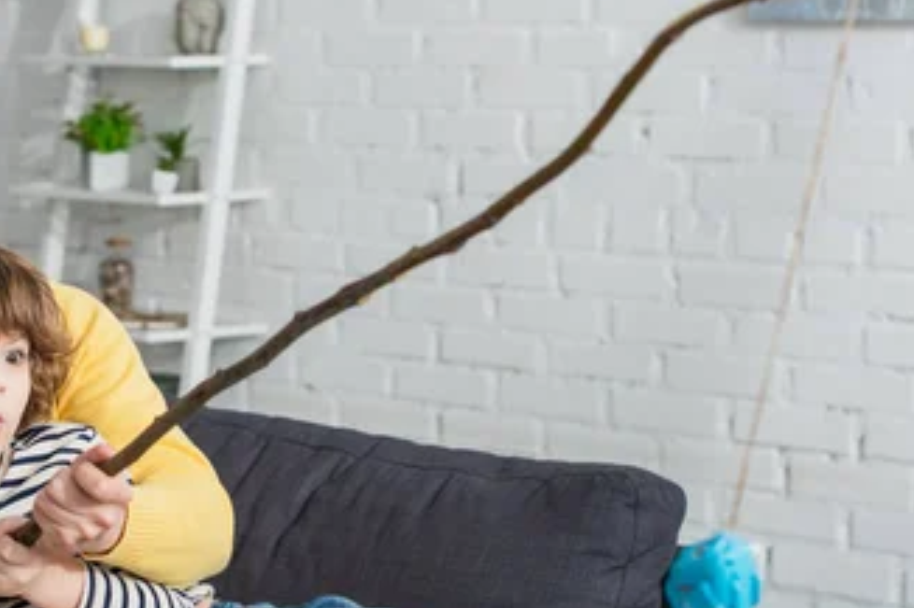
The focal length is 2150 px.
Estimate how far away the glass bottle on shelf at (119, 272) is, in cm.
470.3
